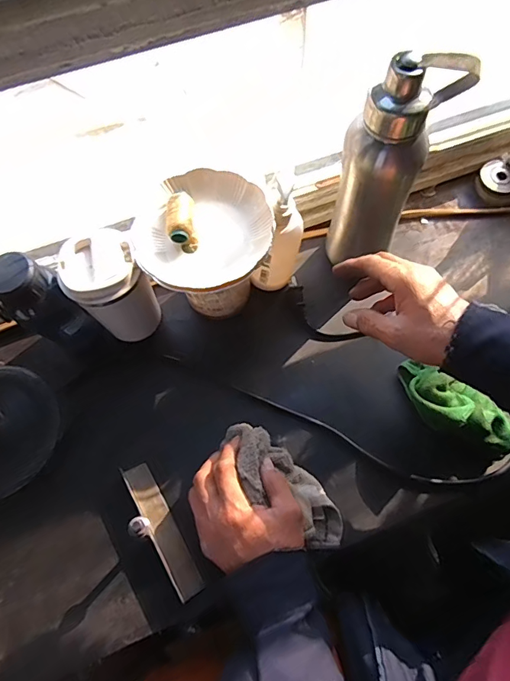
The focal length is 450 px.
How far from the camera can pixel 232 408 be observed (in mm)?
530

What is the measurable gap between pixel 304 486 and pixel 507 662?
0.22 metres

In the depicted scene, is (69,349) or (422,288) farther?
(69,349)

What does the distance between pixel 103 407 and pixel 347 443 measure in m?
0.28

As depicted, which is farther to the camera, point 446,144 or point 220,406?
point 446,144

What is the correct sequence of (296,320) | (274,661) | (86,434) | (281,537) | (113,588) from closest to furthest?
(274,661) → (281,537) → (113,588) → (86,434) → (296,320)

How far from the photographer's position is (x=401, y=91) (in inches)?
14.48

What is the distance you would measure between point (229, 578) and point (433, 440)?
263 mm

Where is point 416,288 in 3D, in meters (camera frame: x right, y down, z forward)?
(0.132, -0.042, 0.358)

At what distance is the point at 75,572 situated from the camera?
0.46 m

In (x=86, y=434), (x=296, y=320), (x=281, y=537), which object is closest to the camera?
(x=281, y=537)

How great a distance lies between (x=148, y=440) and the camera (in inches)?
20.18

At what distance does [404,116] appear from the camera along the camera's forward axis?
1.241 ft

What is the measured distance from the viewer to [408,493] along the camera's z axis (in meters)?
0.47

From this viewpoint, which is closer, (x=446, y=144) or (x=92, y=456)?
(x=92, y=456)

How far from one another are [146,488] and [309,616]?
0.21 meters

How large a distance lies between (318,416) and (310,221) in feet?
0.85

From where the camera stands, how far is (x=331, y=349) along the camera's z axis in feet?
1.80

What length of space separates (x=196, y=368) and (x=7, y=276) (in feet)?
0.72

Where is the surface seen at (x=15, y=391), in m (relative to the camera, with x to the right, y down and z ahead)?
(-0.265, 0.057, 0.512)

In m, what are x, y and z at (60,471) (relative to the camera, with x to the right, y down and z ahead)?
(-0.208, 0.141, 0.493)

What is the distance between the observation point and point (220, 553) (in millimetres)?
420

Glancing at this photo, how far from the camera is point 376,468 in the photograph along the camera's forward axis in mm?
484
